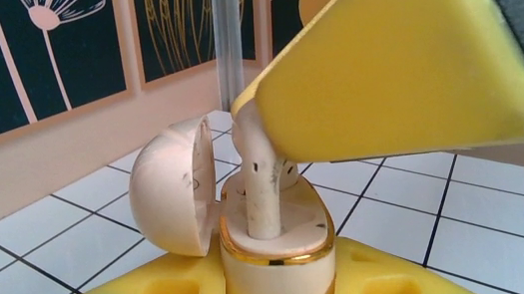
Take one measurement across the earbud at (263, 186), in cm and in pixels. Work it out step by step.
Physical size ≈ 2.5 cm
Opposite edges: (251, 100), (271, 238)
Size in the image = sqrt((271 - 251)^2 + (238 - 100)^2) = 139 px
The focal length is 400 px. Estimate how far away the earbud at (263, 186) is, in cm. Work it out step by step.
Distance from the camera = focal length * physical size / size in the image = 400 * 2.5 / 139 = 7.2 cm
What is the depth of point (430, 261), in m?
0.420
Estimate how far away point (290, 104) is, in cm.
6.2
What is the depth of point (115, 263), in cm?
43.3
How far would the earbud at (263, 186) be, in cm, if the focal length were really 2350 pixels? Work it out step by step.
Distance from the camera = focal length * physical size / size in the image = 2350 * 2.5 / 139 = 42.3 cm
